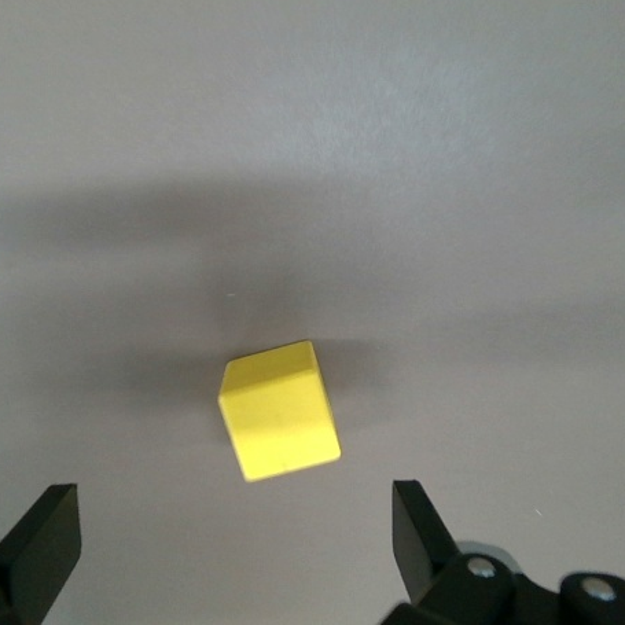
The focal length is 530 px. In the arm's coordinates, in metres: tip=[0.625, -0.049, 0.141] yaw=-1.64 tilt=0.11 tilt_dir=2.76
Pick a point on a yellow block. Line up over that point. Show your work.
Yellow block: pixel (272, 394)
Where the gripper would land: (252, 385)
Gap right in the image ≈ 0.010 m
Gap up in the image ≈ -0.003 m
Image right, in the arm's axes = (cos(yaw), sin(yaw)) = (cos(-1.64), sin(-1.64)) = (-0.069, -0.998)
Image up, in the arm's axes = (-sin(yaw), cos(yaw)) = (0.998, -0.069)
Move = gap right * image right + gap up * image up = 0.010 * (-0.069, -0.998) + (-0.003) * (0.998, -0.069) = (-0.004, -0.010) m
Goal = tip + move = (0.625, -0.049) + (-0.004, -0.010) = (0.621, -0.059) m
Distance to move = sqrt((-0.004)^2 + (-0.010)^2) = 0.011 m
Already lined up (within 0.02 m)? 0.011 < 0.02, so yes
